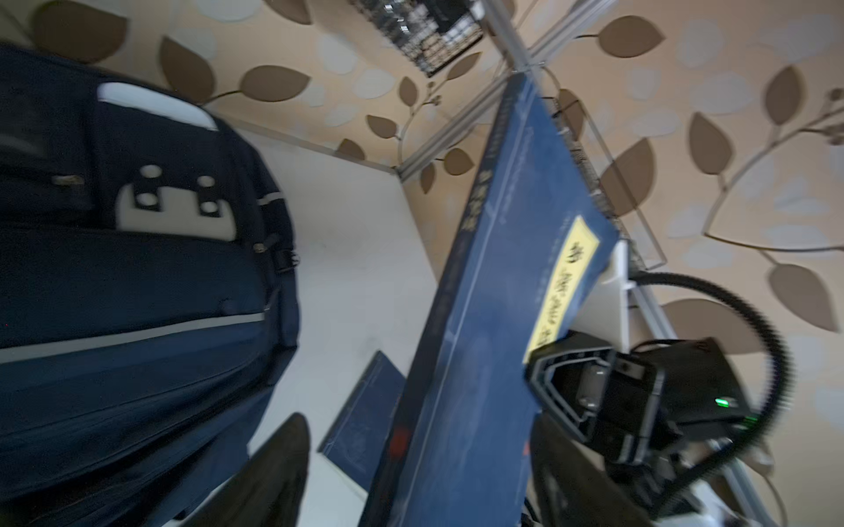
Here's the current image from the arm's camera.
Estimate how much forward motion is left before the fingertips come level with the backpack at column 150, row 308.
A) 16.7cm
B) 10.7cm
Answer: A
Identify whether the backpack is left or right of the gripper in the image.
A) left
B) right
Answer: A
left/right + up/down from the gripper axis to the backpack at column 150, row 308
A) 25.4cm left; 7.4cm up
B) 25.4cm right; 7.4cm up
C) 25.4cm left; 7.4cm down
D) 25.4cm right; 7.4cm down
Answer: C
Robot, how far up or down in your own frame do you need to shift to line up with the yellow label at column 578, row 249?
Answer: 0.7cm up
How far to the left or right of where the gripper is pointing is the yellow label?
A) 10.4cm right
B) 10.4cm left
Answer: A
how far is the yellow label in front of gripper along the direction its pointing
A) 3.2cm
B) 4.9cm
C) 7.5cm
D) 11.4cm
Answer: D
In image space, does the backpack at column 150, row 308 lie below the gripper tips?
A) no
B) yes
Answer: A
